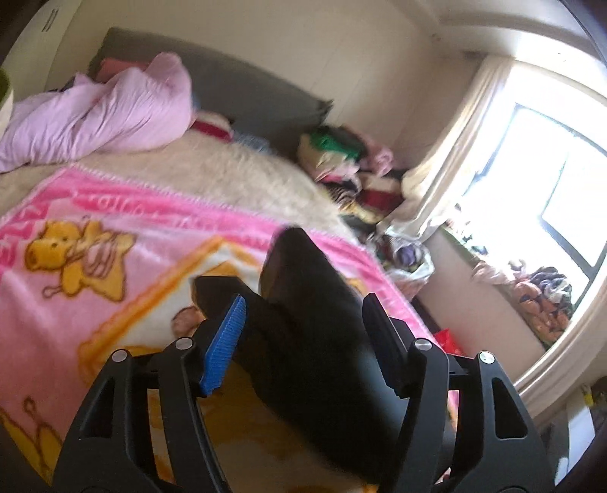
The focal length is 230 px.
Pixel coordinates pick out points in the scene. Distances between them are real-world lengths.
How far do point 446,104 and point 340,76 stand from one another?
114.2 centimetres

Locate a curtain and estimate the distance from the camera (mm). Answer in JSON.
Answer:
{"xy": [455, 144], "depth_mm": 1483}

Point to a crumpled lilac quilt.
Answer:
(106, 118)

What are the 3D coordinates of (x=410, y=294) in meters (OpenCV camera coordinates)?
(0.776, 0.380, 1.531)

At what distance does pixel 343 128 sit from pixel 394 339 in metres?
2.11

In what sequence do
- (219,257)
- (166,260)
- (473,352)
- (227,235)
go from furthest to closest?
(473,352) > (227,235) > (219,257) > (166,260)

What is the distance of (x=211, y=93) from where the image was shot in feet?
4.66

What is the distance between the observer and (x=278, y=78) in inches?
64.82

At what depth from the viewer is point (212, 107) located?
4.839 ft

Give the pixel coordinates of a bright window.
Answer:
(550, 182)

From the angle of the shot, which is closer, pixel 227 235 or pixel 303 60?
pixel 227 235

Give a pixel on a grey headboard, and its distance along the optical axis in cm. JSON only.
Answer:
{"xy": [247, 87], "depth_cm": 152.2}

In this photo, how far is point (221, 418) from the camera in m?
0.20

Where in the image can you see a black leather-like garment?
[304, 341]

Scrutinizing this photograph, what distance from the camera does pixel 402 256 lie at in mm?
1544

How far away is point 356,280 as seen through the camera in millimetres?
668

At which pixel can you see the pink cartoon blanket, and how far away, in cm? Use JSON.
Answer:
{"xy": [114, 235], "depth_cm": 31.7}

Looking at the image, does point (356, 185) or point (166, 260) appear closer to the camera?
point (166, 260)

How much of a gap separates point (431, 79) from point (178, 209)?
304.7 cm

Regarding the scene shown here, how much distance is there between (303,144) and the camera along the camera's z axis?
1.81m

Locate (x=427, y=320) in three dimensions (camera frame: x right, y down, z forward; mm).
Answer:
(1007, 637, 1619)

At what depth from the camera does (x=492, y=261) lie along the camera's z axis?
52.97 inches
